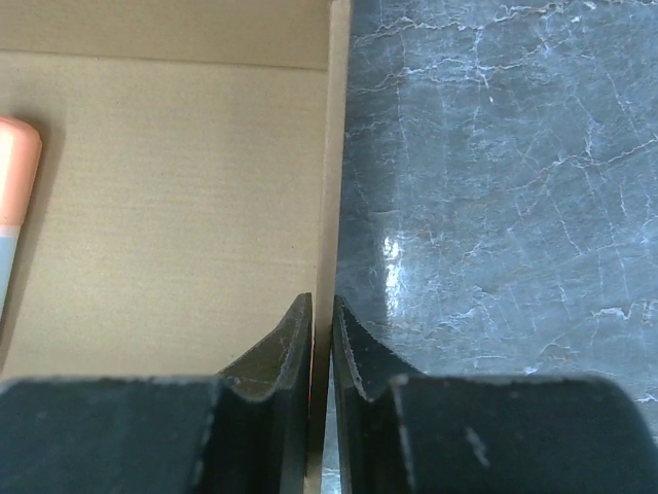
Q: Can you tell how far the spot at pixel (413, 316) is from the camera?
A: The spot at pixel (413, 316) sits 17.4 cm from the camera.
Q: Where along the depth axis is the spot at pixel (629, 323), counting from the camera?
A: The estimated depth of the spot at pixel (629, 323) from the camera is 17.1 cm.
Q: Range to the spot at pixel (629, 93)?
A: The camera sees the spot at pixel (629, 93) at a depth of 16.0 cm.
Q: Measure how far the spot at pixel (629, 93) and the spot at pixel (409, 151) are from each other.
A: Between the spot at pixel (629, 93) and the spot at pixel (409, 151), the distance is 9.1 cm.
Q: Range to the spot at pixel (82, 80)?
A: From the viewpoint of this photo, the spot at pixel (82, 80) is 16.1 cm away.
